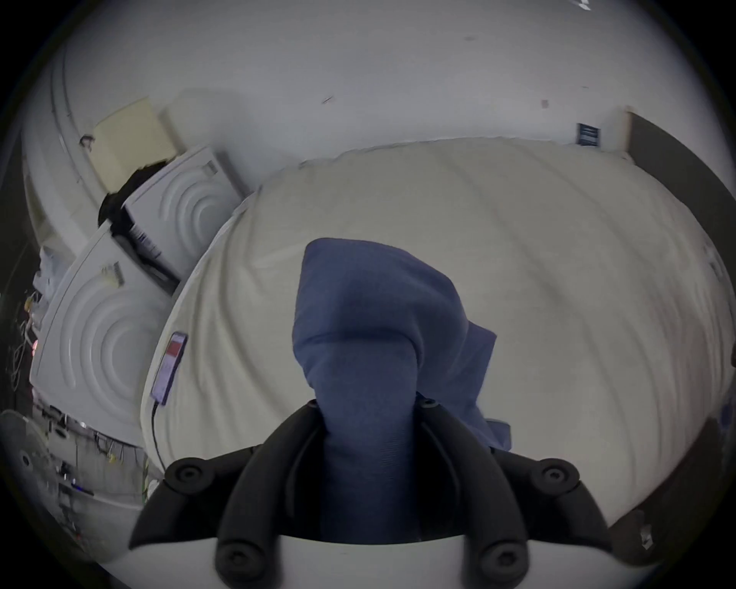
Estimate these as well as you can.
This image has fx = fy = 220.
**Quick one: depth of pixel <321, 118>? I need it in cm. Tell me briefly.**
The range from the camera to pixel <321, 118> is 76.2cm.

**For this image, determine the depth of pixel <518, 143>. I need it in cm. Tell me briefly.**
Looking through the camera, pixel <518, 143> is about 56.8cm away.

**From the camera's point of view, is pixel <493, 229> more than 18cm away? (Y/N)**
Y

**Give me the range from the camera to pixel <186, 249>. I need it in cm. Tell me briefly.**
The range from the camera to pixel <186, 249> is 64.7cm.

